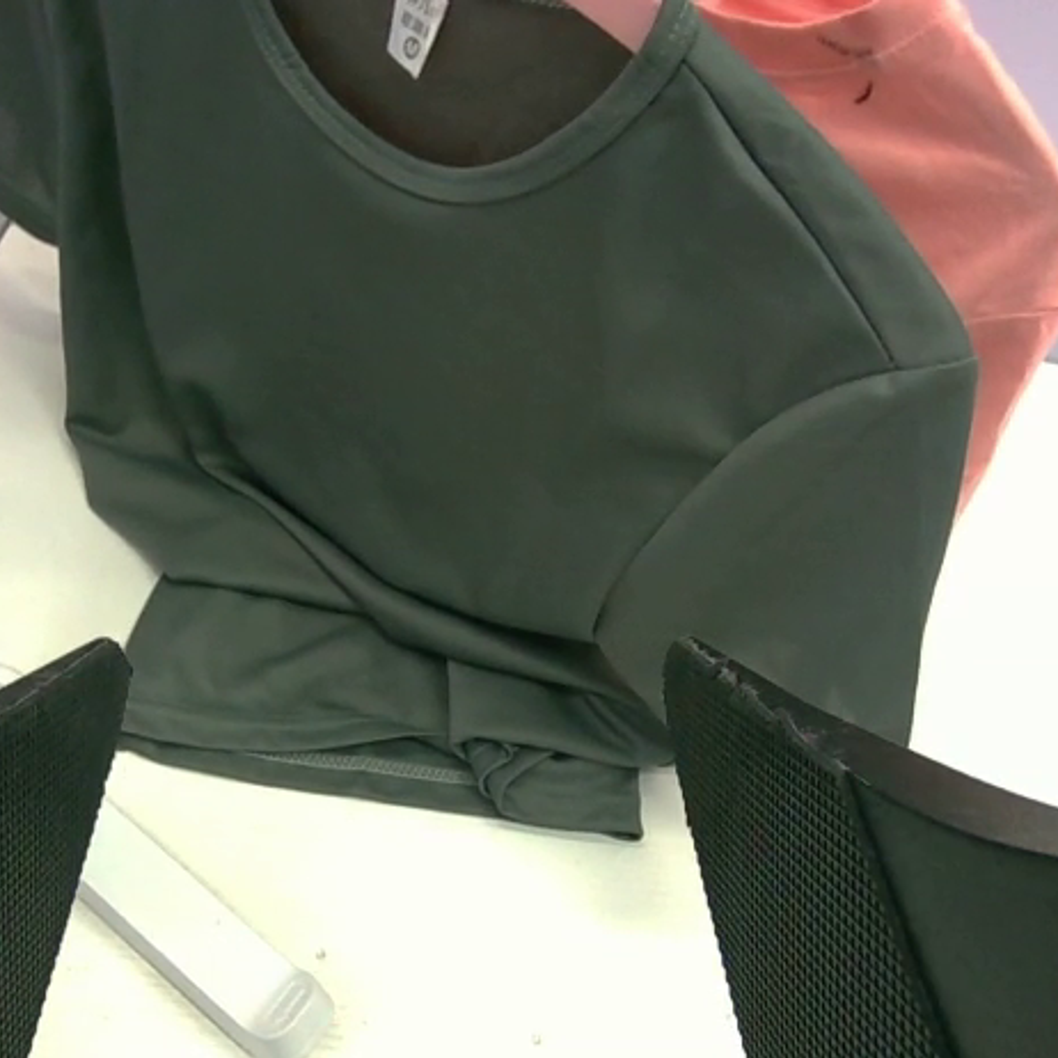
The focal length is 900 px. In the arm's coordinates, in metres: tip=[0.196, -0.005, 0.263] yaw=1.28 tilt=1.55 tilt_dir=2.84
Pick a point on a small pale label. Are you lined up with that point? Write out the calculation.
Small pale label: at (413, 35)
Spot straight below the gripper: (286, 1035)
Error right in the picture ≈ 0.001 m
Error up in the picture ≈ 0.253 m
Picture right, in the arm's axes = (cos(yaw), sin(yaw)) = (cos(1.28), sin(1.28)) = (0.287, 0.958)
Picture up, in the arm's axes = (-sin(yaw), cos(yaw)) = (-0.958, 0.287)
Move = error right · picture right + error up · picture up = 0.001 · (0.287, 0.958) + 0.253 · (-0.958, 0.287) = (-0.242, 0.074) m
Target = tip + move = (0.196, -0.005) + (-0.242, 0.074) = (-0.046, 0.069) m
Length of the move = √((-0.242)² + 0.074²) = 0.253 m
Lined up (within 0.02 m)? 0.253 ≥ 0.02, so no
